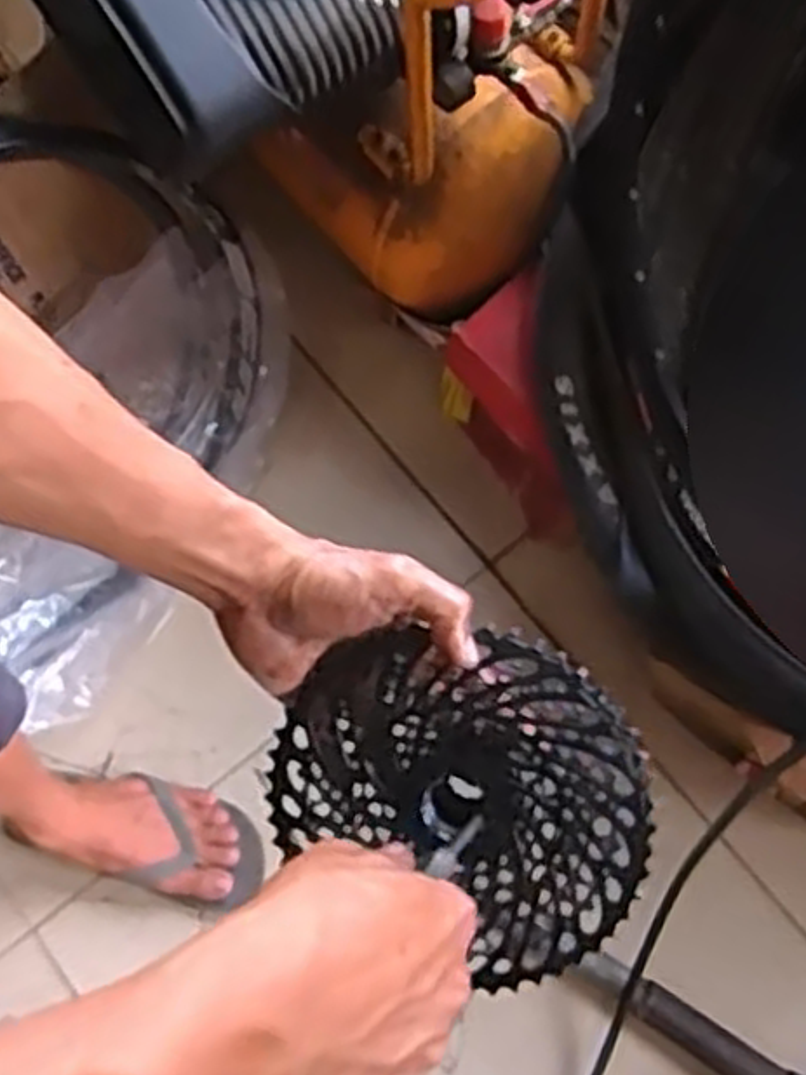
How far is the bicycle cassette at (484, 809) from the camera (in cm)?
59.9
